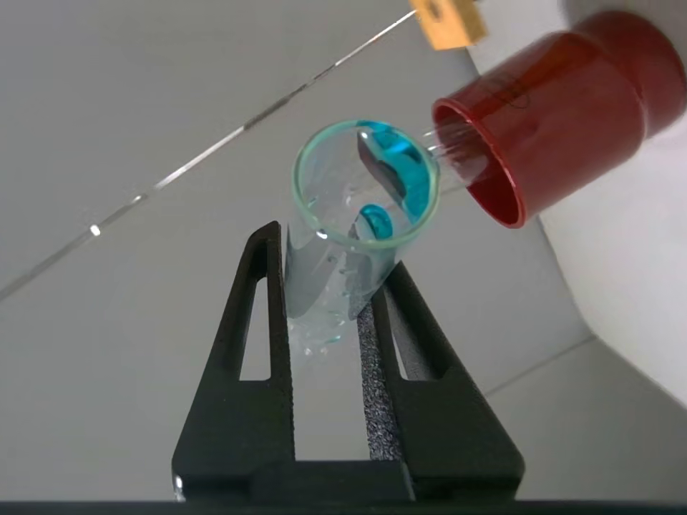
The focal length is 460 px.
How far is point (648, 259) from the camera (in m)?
0.33
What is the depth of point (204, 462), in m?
0.07
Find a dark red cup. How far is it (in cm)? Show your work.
Position in the image: (566, 106)
Edge pixels: (528, 47), (603, 173)
Apparent size = sqrt((603 - 528)^2 + (173 - 47)^2) = 147 px
Actual size ≈ 7.4 cm
Depth = focal length * actual size / apparent size = 460 * 7.4 / 147 = 23.2 cm
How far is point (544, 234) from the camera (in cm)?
48.1
